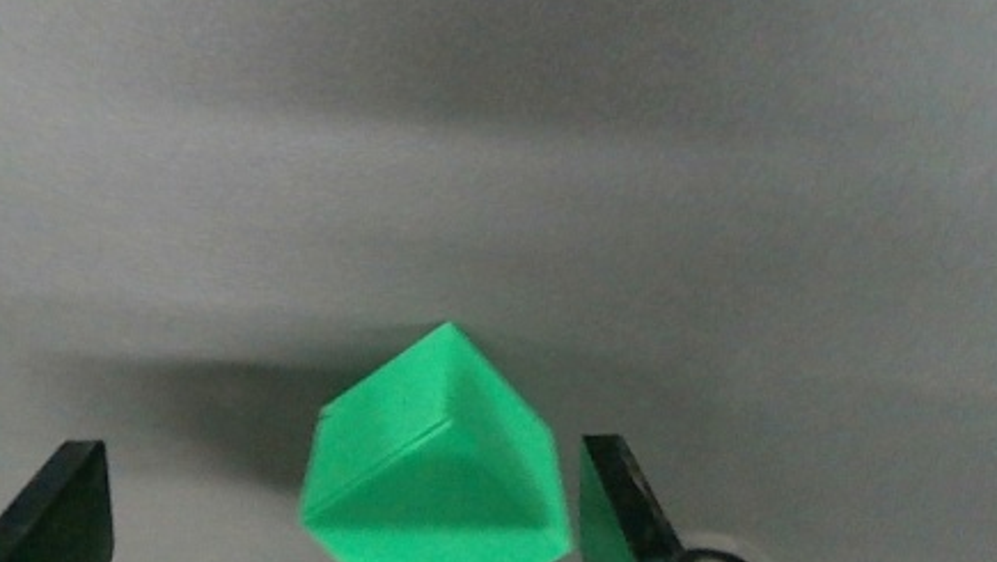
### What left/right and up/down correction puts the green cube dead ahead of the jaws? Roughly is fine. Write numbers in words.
Right by fifteen millimetres, then up by ten millimetres

